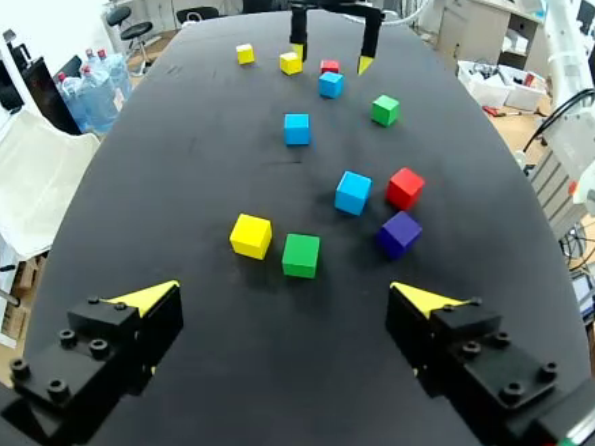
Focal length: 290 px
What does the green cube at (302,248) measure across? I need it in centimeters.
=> 2.9
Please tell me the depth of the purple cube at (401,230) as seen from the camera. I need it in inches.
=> 9.9
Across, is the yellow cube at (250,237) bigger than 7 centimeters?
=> no
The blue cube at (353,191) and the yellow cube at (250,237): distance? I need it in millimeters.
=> 114
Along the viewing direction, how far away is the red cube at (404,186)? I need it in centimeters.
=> 28.6
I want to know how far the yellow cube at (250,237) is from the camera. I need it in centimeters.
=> 26.0
